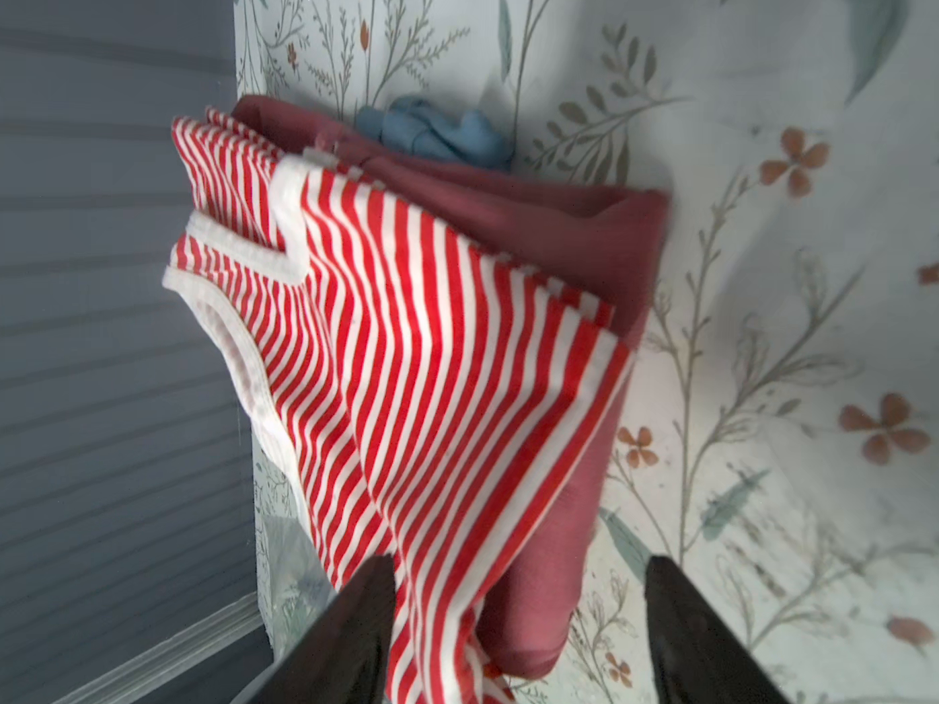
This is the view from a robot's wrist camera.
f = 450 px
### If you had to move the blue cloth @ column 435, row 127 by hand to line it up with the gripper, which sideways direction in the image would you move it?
right

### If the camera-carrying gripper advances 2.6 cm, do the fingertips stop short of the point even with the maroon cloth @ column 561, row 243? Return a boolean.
true

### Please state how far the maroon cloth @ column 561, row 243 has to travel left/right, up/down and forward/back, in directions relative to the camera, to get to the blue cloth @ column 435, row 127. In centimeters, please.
left by 3.9 cm; up by 4.2 cm; forward by 3.6 cm

